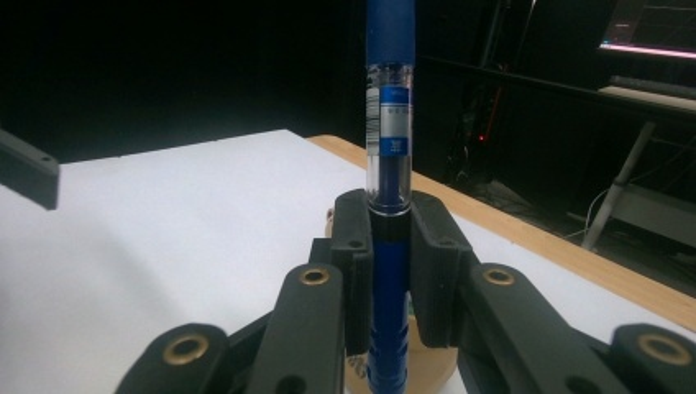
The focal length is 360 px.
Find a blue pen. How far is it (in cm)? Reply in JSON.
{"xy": [384, 91], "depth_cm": 8.7}
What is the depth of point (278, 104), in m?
1.256
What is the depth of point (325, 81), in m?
1.389
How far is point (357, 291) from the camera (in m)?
0.073
